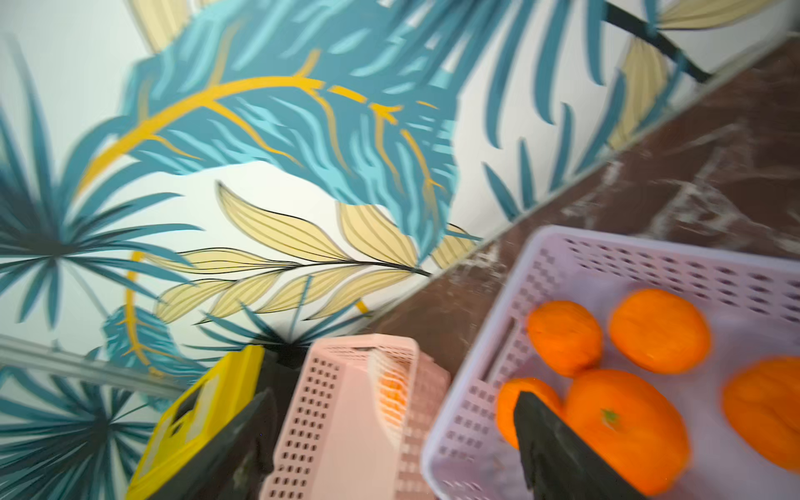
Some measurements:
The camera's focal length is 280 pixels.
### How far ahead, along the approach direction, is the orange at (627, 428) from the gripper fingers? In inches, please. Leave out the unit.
2.4

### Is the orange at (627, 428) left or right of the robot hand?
right

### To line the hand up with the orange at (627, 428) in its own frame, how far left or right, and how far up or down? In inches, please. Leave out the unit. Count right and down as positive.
(6.5, 4.2)

